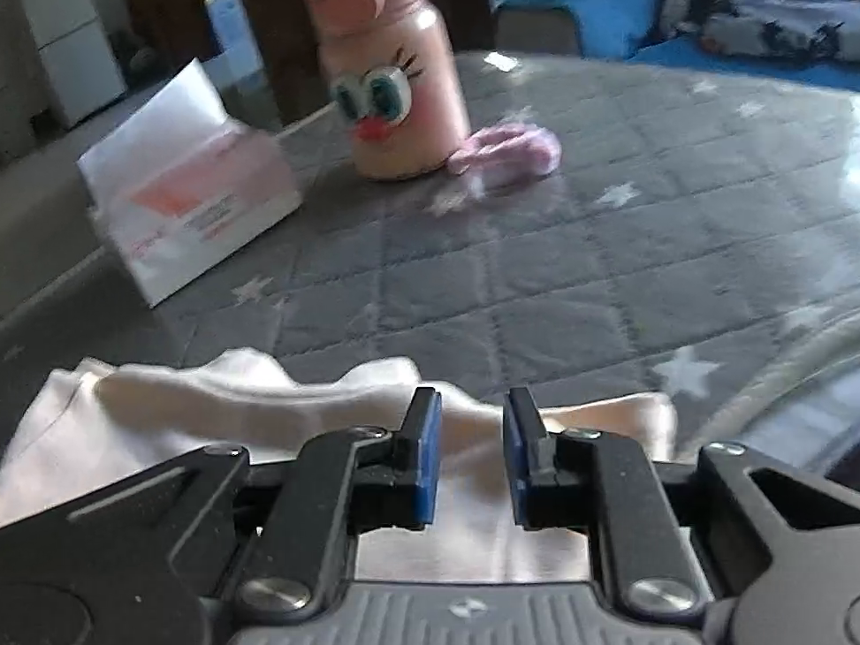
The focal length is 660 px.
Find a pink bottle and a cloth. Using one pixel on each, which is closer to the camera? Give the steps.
Pink bottle: pixel (386, 56), depth ~ 38.4 cm
Cloth: pixel (102, 424), depth ~ 25.3 cm
Compare the depths: 25.3 < 38.4
Closer to the camera: cloth
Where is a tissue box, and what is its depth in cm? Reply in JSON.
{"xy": [175, 216], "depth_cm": 36.4}
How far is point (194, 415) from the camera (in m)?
0.25
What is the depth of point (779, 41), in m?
1.29
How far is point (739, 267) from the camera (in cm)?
28.5
